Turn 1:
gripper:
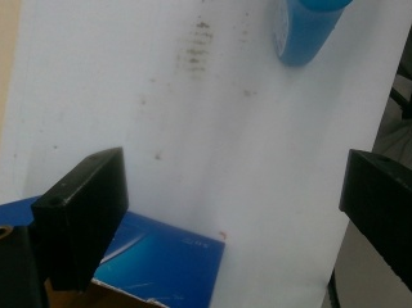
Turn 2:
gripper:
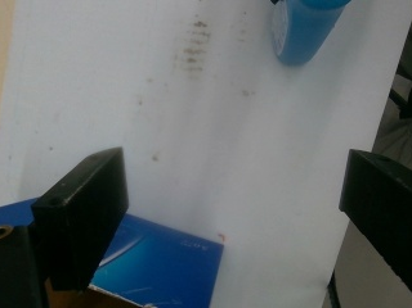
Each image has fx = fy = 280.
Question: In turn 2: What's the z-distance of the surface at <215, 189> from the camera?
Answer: 36.1cm or so.

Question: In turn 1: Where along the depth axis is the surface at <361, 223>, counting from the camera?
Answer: Maybe 9.1cm.

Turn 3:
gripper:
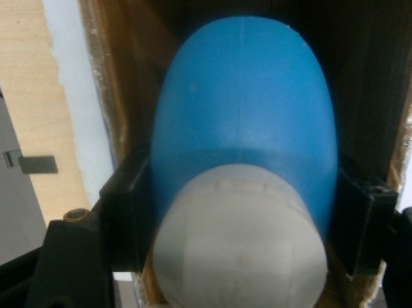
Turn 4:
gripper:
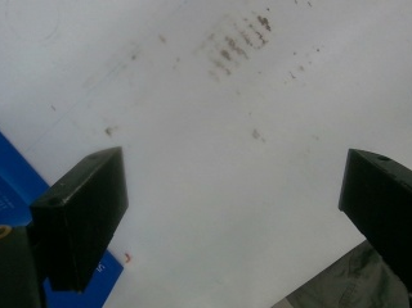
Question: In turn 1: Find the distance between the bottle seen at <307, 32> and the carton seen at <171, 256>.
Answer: Best guess: 25.3cm.

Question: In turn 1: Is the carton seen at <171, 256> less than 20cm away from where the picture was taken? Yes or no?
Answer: no

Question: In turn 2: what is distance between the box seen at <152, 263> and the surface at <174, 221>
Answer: It comes to 9.8cm.

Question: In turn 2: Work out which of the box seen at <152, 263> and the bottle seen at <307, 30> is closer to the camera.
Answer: The bottle, it seems.

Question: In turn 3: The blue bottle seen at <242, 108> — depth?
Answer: I'd estimate 7.4cm.

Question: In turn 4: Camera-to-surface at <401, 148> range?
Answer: About 27.3cm from the camera.

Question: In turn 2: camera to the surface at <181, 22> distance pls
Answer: The depth is 35.2cm.

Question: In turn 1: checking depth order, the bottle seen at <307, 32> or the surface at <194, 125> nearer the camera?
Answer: The bottle seen at <307, 32> is closer.

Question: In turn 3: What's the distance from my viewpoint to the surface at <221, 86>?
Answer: Somewhere near 7.6cm.

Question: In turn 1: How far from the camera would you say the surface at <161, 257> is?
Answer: Roughly 29.2cm from the viewpoint.

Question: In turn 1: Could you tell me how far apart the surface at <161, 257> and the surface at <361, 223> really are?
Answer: About 23.9cm apart.

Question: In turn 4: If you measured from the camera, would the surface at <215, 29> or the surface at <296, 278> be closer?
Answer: The surface at <215, 29> is closer to the camera.

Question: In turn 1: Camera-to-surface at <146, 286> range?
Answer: About 23.6cm.

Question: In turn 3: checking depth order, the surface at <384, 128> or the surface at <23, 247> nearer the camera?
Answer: I'd say the surface at <384, 128>.

